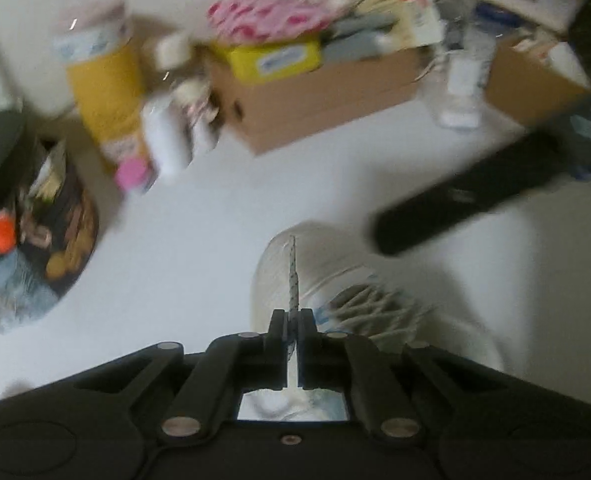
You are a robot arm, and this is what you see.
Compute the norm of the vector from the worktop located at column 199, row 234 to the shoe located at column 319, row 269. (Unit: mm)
That's roughly 157 mm.
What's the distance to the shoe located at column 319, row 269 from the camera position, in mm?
Approximately 271 mm.
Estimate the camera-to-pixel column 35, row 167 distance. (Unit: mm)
It's about 300 mm away.
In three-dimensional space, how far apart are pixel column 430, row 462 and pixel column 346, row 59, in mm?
I get 451 mm.
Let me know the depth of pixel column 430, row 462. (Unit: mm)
Depth: 51 mm.
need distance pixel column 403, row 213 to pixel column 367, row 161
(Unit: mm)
Looks like 313 mm.
